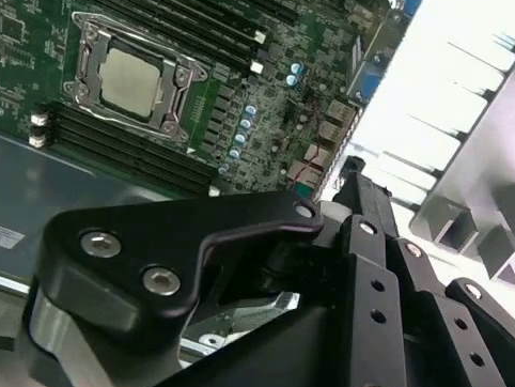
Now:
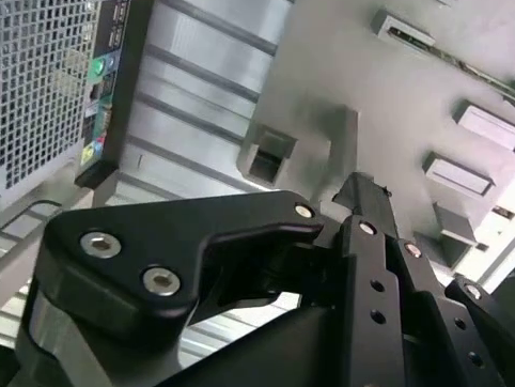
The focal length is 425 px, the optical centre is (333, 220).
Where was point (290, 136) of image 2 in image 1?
[465, 206]
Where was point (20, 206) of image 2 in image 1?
hidden
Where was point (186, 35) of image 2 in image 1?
hidden
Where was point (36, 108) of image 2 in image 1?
hidden
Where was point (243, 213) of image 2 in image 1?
on the gripper
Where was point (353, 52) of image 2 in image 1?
out of view
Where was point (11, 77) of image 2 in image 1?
hidden
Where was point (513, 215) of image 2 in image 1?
out of view
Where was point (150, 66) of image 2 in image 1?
hidden
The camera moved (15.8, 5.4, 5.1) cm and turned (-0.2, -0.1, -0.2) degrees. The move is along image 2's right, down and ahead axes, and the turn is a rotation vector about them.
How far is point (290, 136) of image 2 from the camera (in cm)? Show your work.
Match in image 1: (465, 206)
Lens distortion: small
Corrected for the turn = (465, 206) rotated by (0.2, 0.1, 0.2) degrees = (466, 205)
Shift in x = 466 - 290 = 176 px
Pixels from centre = 466 - 333 = 133 px
Depth = (focal length * move right - pixels from centre * move ahead) / shift = (425 * 15.8 - 133 * 5.1) / 176 = (6715 - 678.3) / 176 = 6036.7 / 176 = 34.3 cm
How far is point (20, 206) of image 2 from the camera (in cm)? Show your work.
Match in image 1: hidden, so can't triangulate
Depth: about 25.3 cm
